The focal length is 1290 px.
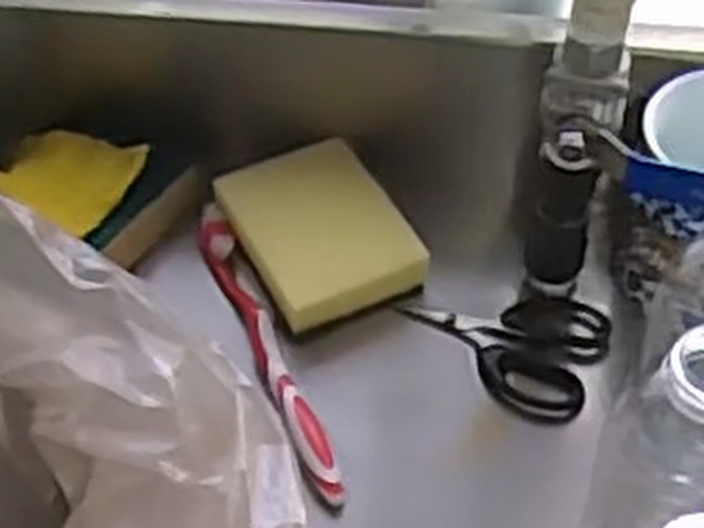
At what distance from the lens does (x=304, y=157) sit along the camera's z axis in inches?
27.26

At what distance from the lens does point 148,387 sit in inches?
20.86

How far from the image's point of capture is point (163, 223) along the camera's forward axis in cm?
68.9

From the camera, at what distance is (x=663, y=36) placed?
2.139 ft

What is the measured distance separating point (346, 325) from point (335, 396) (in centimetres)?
4.3

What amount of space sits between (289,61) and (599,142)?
0.213m

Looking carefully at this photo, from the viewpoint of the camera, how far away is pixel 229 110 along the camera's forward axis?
728 millimetres

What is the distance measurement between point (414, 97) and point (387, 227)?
0.250 feet

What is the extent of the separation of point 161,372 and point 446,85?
241 millimetres

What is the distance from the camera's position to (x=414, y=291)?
668 mm

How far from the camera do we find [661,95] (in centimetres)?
62.3

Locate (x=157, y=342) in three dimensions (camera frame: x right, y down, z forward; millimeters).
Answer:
(-83, 33, 541)

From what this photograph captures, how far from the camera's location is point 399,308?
0.664 metres

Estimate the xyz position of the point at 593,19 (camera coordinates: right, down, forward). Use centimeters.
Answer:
(9.6, -9.8, 53.4)

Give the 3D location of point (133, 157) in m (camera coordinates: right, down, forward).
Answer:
(-0.117, -0.056, 0.683)

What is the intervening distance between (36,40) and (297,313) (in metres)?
0.224

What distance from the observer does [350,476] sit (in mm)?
609
